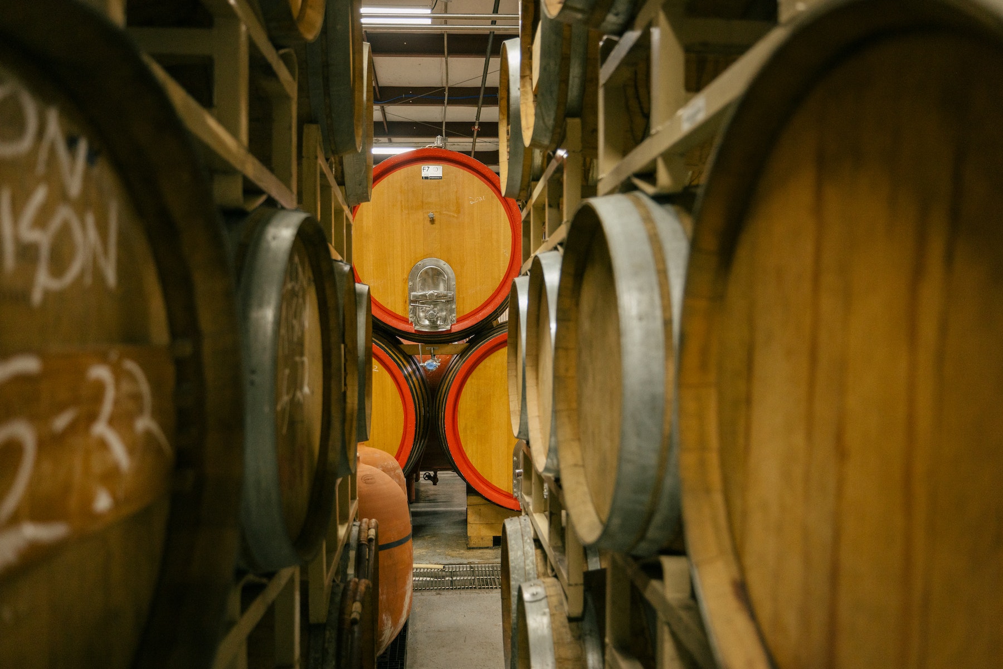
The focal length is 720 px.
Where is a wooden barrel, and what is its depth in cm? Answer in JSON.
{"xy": [289, 385], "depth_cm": 143.3}
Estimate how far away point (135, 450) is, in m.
0.90
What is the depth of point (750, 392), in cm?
101.6
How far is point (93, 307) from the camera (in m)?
0.85
